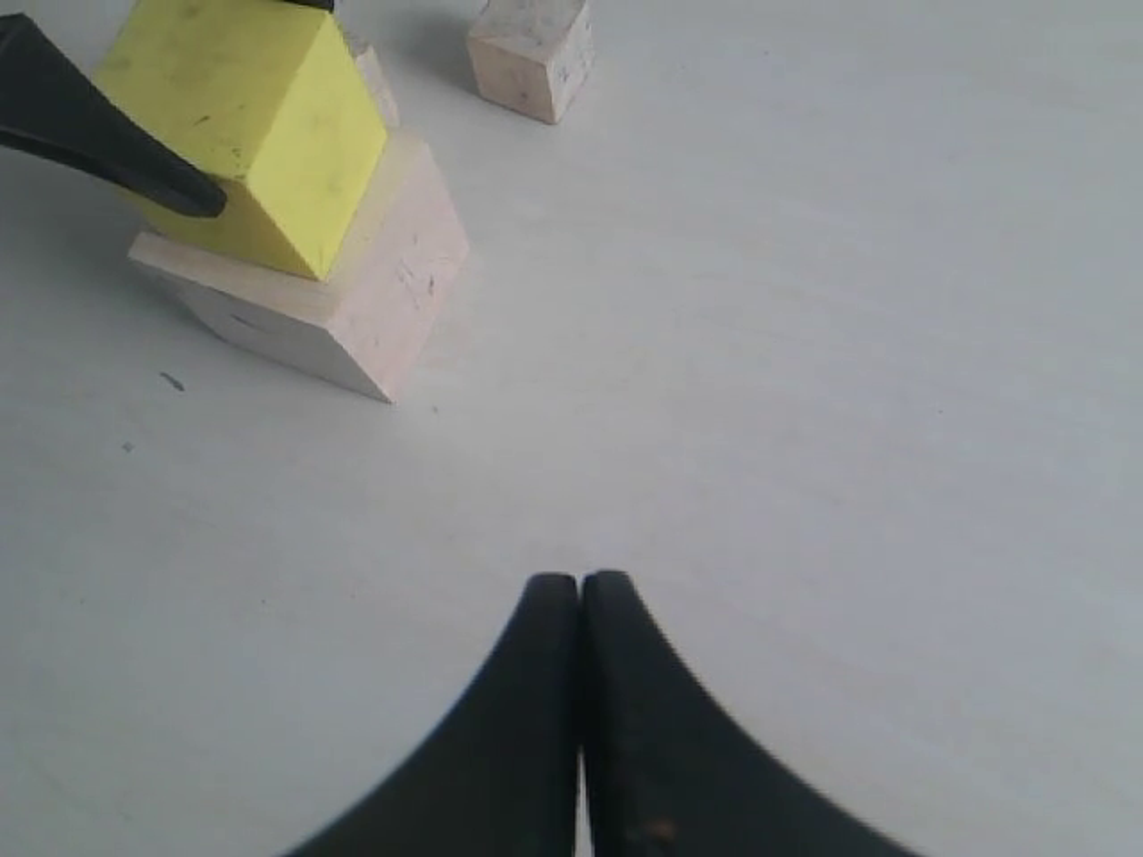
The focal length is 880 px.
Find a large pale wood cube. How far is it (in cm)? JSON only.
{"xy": [350, 329], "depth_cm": 30.7}
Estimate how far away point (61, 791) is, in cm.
32.6
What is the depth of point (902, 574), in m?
0.321
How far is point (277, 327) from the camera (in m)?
0.319
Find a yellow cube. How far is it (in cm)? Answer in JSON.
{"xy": [247, 88], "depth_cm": 24.9}
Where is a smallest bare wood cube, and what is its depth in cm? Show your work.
Location: (529, 45)
Endpoints: (472, 61), (592, 61)
Span in the image = 592 - 472 = 120 px
Physical span ≈ 5.5 cm
Distance = focal length × physical span / span in the image = 880 × 5.5 / 120 = 40.3 cm
